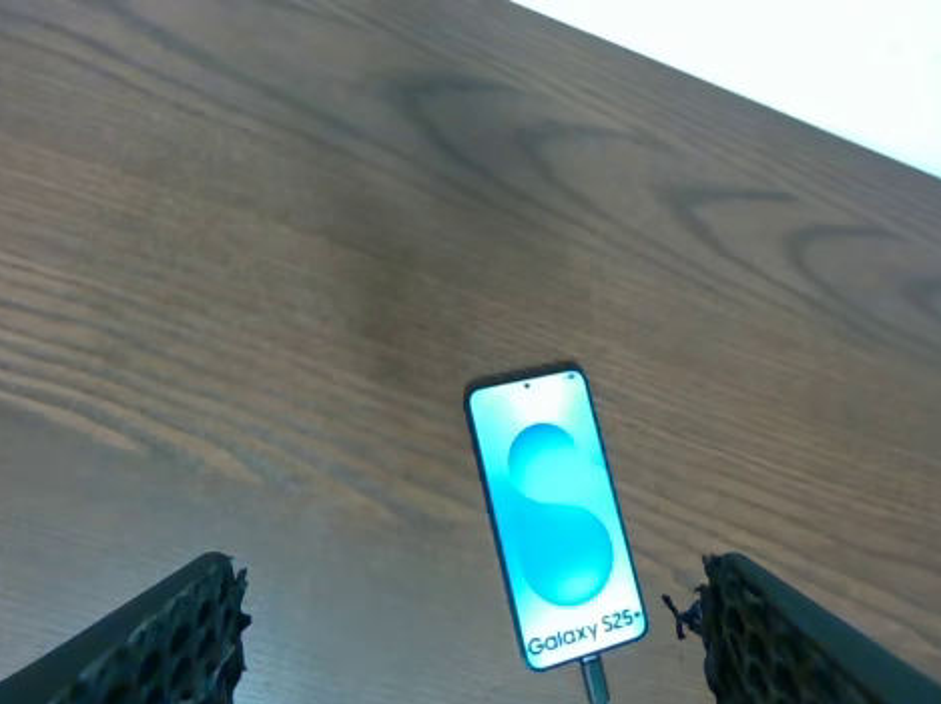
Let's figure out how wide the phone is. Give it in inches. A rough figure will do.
3 inches
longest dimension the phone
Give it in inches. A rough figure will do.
6 inches
